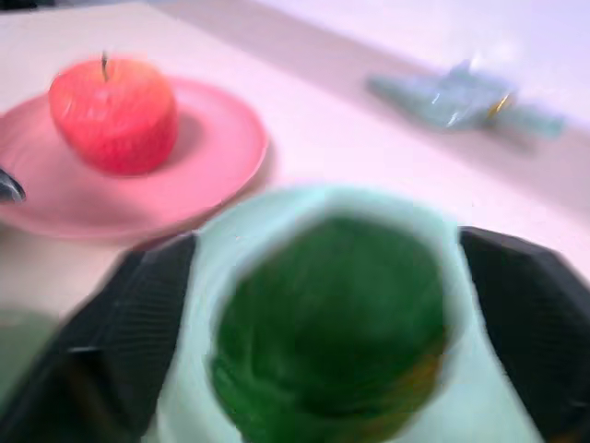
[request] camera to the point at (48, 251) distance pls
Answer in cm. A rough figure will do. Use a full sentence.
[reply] From the lens, the point at (48, 251) is about 20 cm away.
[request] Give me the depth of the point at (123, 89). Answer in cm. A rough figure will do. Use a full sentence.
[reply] Seen from the camera, the point at (123, 89) lies at a depth of 23 cm.
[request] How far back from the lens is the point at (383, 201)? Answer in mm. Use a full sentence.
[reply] The range from the camera to the point at (383, 201) is 245 mm.
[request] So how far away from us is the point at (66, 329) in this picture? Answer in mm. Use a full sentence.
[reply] Relative to the camera, the point at (66, 329) sits at a depth of 59 mm.
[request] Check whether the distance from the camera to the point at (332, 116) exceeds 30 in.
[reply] Nope
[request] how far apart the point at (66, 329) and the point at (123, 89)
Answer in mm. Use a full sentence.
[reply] The distance separating the point at (66, 329) and the point at (123, 89) is roughly 214 mm.
